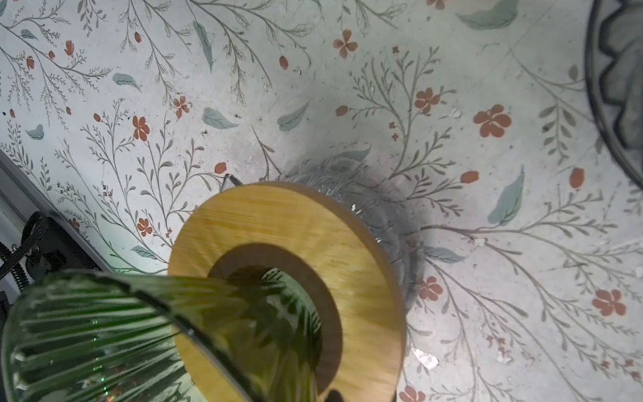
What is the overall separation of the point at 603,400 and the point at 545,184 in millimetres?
114

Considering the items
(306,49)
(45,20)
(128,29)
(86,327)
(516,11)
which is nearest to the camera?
(86,327)

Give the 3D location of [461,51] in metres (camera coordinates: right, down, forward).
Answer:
(0.074, -0.074, 0.190)

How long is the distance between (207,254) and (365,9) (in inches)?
6.22

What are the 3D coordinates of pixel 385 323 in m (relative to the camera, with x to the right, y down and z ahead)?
(0.021, 0.038, 0.114)

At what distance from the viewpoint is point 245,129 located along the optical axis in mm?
246

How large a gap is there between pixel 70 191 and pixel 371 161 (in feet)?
0.96

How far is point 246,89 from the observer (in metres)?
0.24

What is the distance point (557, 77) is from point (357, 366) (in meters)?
0.16

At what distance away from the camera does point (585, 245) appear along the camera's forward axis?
0.18m

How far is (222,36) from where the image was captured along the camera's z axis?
0.795ft

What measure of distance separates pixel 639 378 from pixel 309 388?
0.19 metres

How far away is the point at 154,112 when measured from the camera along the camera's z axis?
0.28 m

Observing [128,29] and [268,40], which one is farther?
[128,29]

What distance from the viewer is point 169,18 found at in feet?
0.84

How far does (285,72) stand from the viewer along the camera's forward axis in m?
0.23

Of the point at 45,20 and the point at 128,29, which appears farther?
the point at 45,20

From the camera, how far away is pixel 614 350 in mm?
182

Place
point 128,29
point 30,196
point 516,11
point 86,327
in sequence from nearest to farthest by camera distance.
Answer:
point 86,327, point 516,11, point 128,29, point 30,196

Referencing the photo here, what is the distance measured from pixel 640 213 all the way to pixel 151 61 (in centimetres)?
31.9

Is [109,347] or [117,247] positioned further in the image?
[117,247]

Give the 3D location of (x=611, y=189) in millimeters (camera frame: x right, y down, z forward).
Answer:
(142, -5, 174)

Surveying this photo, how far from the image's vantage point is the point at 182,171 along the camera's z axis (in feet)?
0.89
